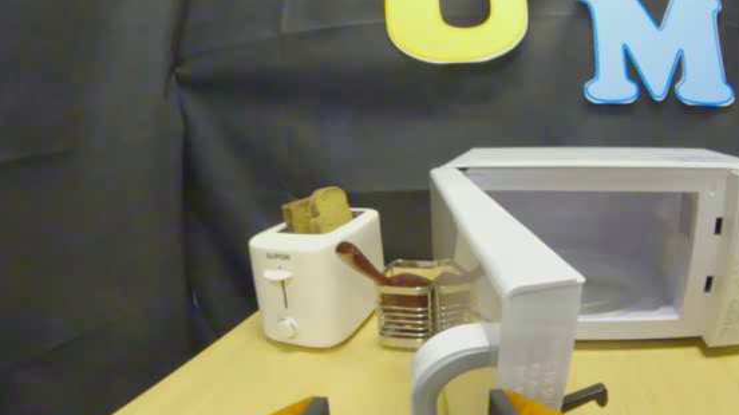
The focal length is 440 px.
is the spot at (279, 248) closer than 99 cm to the camera
=> yes
Could you estimate how far the spot at (537, 390) is from the camera?
=> 14.7 cm
Can you tell if the spot at (113, 234) is more than 200 cm away from the camera?
=> no
